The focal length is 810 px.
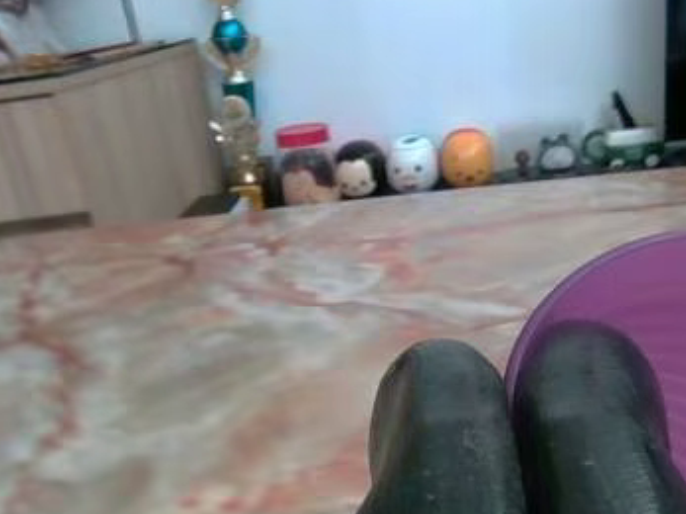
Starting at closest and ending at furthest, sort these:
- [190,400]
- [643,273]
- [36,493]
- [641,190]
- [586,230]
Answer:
[643,273], [36,493], [190,400], [586,230], [641,190]

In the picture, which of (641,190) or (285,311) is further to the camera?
(641,190)

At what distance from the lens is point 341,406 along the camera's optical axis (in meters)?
0.48

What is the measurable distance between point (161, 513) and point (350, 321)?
0.23 meters

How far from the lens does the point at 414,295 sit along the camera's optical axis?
24.93 inches

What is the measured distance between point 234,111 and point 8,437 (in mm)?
1087

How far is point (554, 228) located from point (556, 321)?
661 millimetres

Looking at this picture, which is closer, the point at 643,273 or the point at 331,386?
the point at 643,273

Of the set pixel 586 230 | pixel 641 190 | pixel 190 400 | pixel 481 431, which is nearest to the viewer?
pixel 481 431

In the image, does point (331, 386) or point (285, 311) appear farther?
point (285, 311)

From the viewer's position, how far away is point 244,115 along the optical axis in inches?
59.89

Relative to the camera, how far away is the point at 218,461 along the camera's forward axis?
44.1 cm

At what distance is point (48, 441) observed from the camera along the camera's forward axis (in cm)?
49.8

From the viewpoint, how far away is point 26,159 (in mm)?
1095

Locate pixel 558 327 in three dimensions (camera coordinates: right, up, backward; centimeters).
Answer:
(2.8, -0.9, -10.1)

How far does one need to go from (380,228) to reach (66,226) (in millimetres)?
497

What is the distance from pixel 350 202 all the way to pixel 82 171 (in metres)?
0.38

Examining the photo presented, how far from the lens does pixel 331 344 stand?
1.858ft

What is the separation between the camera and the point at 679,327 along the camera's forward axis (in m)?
0.12

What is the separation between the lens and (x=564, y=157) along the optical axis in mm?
1474

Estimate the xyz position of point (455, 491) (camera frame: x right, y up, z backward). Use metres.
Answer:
(0.009, -0.020, -0.065)

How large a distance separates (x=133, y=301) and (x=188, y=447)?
291mm

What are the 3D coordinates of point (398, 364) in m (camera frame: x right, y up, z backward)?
(0.007, -0.014, -0.099)
